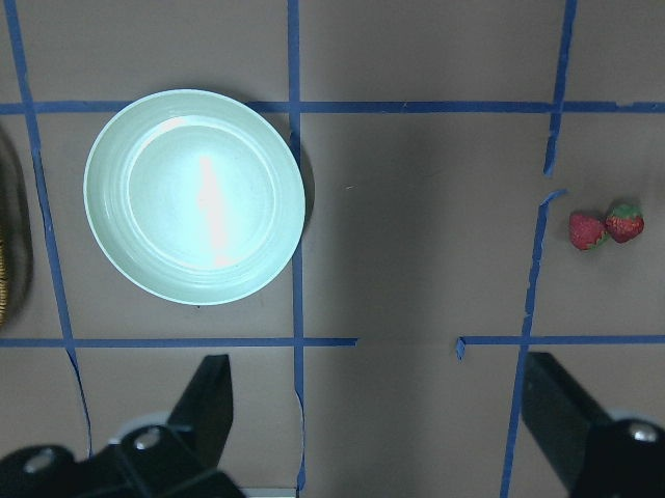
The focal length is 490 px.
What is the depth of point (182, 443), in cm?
10.4
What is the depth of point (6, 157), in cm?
44.6
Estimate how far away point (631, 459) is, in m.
0.092
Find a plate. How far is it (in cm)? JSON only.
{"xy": [194, 194], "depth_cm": 45.5}
